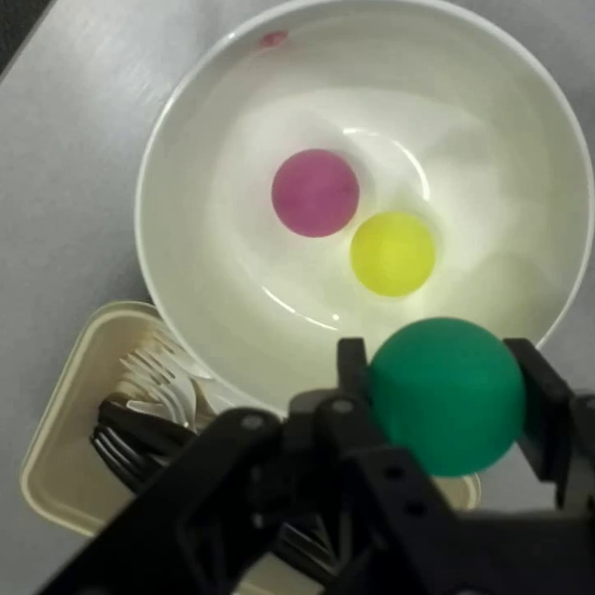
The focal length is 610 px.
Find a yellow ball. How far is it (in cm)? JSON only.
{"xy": [391, 250], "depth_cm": 27.6}
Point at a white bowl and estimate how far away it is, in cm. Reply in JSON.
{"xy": [394, 83], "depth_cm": 26.4}
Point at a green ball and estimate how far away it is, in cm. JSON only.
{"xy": [445, 373], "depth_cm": 14.2}
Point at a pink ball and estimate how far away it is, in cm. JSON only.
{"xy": [313, 184], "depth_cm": 26.3}
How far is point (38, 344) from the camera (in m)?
0.350
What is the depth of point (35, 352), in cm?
35.3
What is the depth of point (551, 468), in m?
0.136
